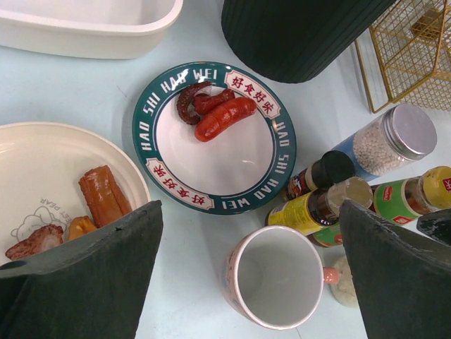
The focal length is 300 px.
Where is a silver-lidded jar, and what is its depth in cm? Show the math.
Position in the image: (393, 141)
Edges: (373, 121), (402, 165)
Span in the image = sqrt((402 - 373)**2 + (165 - 121)**2) = 53 px
Physical span ~ 5.4 cm
Depth = focal length * physical span / span in the image = 300 * 5.4 / 53 = 30.6 cm
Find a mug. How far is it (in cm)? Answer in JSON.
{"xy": [273, 275], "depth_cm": 31.6}
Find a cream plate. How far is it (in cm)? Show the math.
Position in the image: (22, 162)
Edges: (6, 125), (47, 223)
Span in the image = sqrt((47 - 6)**2 + (223 - 125)**2) = 106 px
Physical span ~ 10.0 cm
Depth = focal length * physical span / span in the image = 300 * 10.0 / 106 = 28.3 cm
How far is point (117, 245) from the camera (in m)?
0.100
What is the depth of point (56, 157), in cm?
30.5
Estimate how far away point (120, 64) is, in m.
0.372
